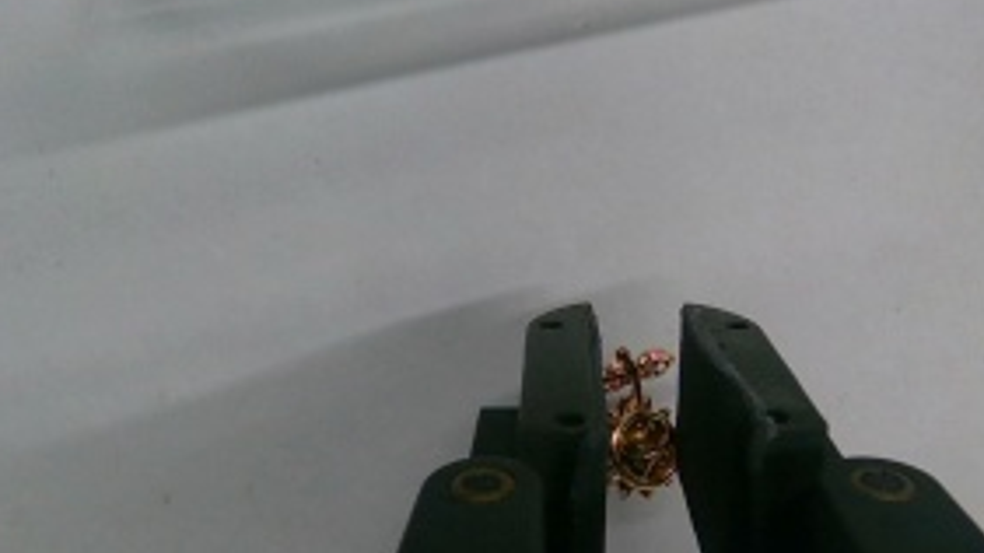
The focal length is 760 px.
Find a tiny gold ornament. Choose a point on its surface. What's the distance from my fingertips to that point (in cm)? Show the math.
Where the fingertips would meet: at (654, 407), depth ~ 11.2 cm
Tiny gold ornament: at (639, 421), depth ~ 10.6 cm
Forward = object depth - fingertip depth = 10.6 - 11.2 = -0.6 cm
Right of the fingertips ~ -0.3 cm
Down from the fingertips ~ 0.2 cm
Distance = sqrt(forward**2 + right**2 + down**2) = sqrt((-0.6)**2 + (-0.3)**2 + 0.2**2) = 0.7 cm
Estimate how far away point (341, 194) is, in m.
0.114
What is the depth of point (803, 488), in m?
0.078
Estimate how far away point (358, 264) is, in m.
0.114
